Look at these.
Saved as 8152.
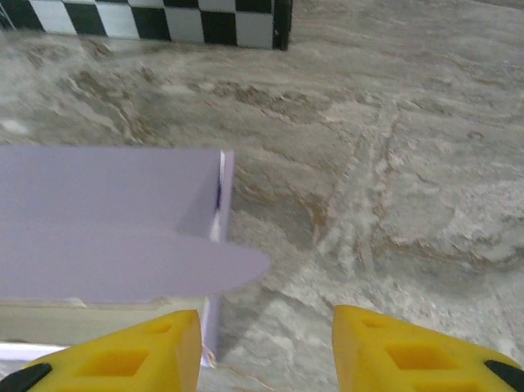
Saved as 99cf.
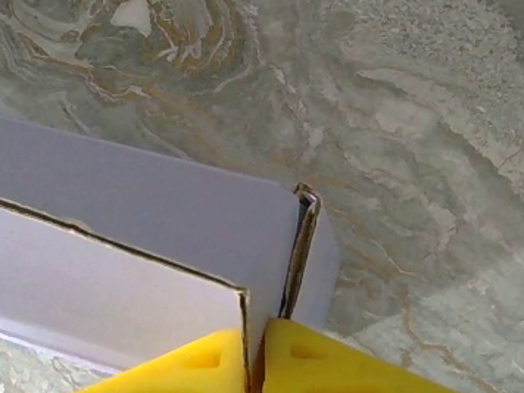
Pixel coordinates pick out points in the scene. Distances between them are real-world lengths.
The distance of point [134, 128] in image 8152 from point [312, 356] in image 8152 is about 0.251 m.
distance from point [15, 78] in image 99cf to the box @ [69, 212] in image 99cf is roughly 0.204 m
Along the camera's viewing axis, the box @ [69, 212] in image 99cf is 0.099 m out.
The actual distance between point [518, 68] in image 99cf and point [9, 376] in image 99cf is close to 0.257 m.
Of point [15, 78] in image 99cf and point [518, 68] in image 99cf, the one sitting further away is point [15, 78] in image 99cf.
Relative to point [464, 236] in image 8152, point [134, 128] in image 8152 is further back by 0.067 m.
